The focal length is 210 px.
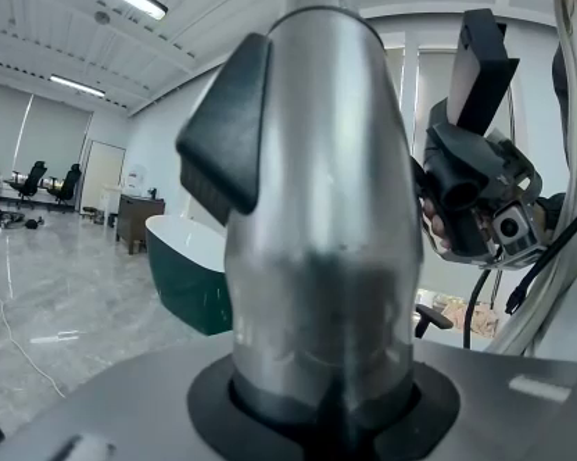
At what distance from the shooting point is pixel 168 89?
3191mm

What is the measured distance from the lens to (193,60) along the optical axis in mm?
2477

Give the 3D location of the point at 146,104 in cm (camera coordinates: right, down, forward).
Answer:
(-336.1, -281.2, 394.6)

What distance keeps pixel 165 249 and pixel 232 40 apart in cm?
258.9

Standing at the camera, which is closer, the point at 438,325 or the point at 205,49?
the point at 438,325

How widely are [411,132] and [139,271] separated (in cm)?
298.3

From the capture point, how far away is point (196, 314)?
1389mm

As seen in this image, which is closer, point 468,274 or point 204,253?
point 468,274

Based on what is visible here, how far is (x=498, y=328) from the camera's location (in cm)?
83.6

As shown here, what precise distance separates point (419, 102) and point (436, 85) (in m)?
0.219

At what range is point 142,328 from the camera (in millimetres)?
1253

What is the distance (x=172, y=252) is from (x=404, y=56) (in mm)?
2297

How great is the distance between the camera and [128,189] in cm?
343.8

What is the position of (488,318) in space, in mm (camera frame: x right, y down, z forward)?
(1191, 565, 884)

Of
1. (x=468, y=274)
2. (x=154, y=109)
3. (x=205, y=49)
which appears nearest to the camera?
(x=468, y=274)

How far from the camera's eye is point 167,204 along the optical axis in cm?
297.0

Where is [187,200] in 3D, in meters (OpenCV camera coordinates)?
(-1.354, -0.387, 2.695)

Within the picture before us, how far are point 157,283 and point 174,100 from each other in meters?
3.438

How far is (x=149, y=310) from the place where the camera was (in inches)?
58.58

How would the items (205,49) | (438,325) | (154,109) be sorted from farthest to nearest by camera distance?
(154,109), (205,49), (438,325)

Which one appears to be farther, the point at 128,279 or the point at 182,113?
the point at 182,113

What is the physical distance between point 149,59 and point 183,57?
79.9cm

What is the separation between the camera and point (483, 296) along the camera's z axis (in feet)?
3.227
